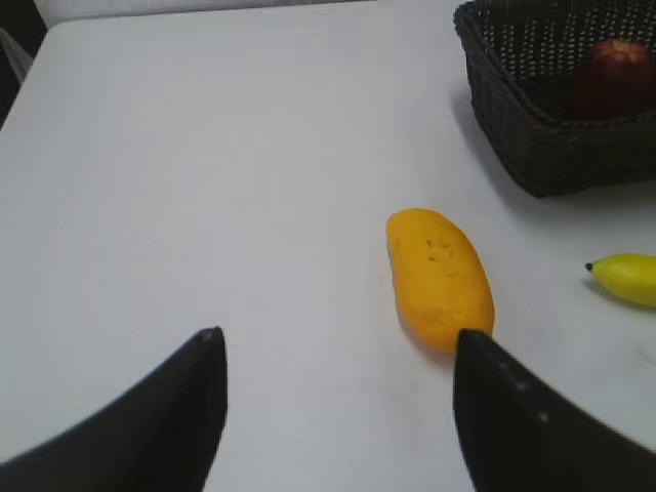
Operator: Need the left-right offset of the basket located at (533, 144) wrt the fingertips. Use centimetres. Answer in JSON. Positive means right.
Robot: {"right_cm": 16.5}
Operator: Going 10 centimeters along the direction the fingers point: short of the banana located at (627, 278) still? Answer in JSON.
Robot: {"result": true}
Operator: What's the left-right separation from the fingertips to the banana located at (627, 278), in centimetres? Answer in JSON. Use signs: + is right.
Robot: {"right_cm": 22.1}
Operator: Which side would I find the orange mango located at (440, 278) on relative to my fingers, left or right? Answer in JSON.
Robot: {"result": "right"}
